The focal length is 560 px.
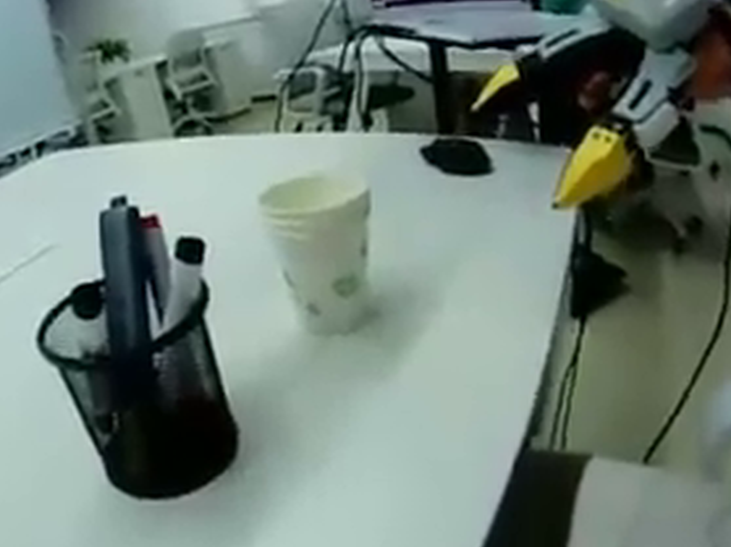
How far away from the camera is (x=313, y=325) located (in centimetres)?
38.5

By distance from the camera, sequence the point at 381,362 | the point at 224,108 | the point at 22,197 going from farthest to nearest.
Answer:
1. the point at 224,108
2. the point at 22,197
3. the point at 381,362

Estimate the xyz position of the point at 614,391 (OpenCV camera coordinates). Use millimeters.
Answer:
(700, 282, 1383)

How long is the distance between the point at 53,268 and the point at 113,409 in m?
0.40

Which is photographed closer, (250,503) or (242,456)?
(250,503)

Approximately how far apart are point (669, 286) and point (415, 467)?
1908 millimetres

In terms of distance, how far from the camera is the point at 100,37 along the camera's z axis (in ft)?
17.95

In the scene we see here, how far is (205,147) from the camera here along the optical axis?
919mm

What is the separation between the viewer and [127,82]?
388.8 cm

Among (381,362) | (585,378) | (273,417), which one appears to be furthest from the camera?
(585,378)

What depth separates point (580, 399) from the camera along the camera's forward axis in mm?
1373

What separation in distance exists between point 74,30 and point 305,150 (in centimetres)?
636.6

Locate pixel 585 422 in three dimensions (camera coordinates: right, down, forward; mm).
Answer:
(582, 345, 1301)

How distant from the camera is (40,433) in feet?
1.01

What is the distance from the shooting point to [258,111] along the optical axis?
16.210 ft

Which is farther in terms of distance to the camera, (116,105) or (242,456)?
(116,105)

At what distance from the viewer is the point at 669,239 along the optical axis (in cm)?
214.4

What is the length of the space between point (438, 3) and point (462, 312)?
2.238 feet

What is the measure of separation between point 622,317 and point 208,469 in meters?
1.69

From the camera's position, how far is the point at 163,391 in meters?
0.23

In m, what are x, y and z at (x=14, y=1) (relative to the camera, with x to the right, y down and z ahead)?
(-0.903, -0.831, 1.197)

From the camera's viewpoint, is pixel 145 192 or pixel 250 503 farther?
pixel 145 192
